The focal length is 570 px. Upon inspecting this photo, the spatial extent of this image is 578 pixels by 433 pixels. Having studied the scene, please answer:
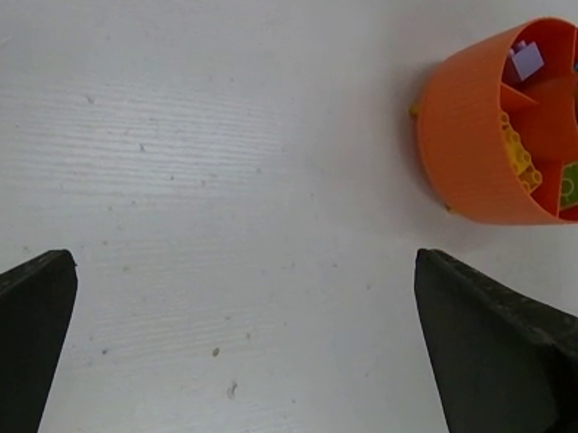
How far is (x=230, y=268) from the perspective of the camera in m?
0.372

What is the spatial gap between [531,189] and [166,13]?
0.279m

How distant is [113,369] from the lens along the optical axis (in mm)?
330

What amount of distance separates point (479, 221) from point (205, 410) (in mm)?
251

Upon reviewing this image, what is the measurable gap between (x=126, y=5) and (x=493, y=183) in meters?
0.269

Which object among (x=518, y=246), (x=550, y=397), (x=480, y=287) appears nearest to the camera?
(x=550, y=397)

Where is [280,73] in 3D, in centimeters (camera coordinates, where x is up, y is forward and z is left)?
(10.0, 40.0, 0.6)

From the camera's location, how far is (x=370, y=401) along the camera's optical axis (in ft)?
1.399

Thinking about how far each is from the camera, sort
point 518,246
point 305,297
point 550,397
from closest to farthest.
point 550,397, point 305,297, point 518,246

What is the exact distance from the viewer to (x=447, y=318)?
12.7 centimetres

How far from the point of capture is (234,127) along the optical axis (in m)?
0.380

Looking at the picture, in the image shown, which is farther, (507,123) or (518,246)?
(518,246)

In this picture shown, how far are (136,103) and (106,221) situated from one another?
0.075m

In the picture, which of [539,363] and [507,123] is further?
[507,123]

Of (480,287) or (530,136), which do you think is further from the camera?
(530,136)

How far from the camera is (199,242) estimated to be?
36.2cm

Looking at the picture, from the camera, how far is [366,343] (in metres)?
0.427

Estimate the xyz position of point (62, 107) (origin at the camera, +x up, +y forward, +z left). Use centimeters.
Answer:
(6.3, 32.2, 13.1)

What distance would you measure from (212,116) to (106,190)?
0.086 m

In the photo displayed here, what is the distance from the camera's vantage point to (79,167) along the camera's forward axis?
0.326 metres

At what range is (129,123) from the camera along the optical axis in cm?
34.2

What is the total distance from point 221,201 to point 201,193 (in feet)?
0.049

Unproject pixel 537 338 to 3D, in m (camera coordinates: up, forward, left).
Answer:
(-0.018, 0.088, -0.037)
